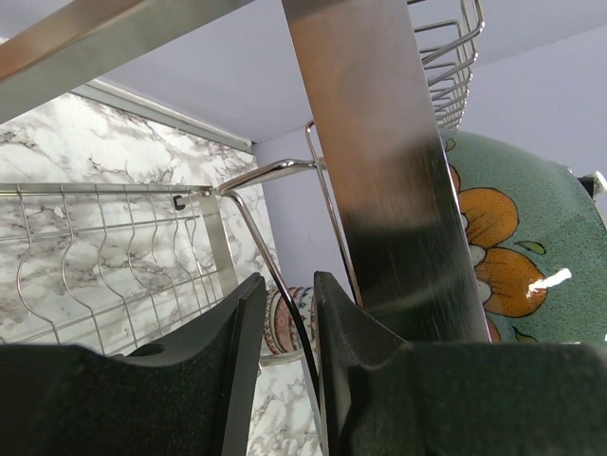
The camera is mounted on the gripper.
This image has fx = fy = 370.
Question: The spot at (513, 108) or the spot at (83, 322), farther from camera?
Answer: the spot at (513, 108)

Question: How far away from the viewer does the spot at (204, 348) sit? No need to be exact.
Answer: 74mm

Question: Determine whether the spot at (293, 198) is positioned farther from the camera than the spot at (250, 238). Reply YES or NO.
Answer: YES

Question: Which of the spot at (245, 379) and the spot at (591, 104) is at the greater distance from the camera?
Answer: the spot at (591, 104)

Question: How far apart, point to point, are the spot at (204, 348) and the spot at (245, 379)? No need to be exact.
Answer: 31mm

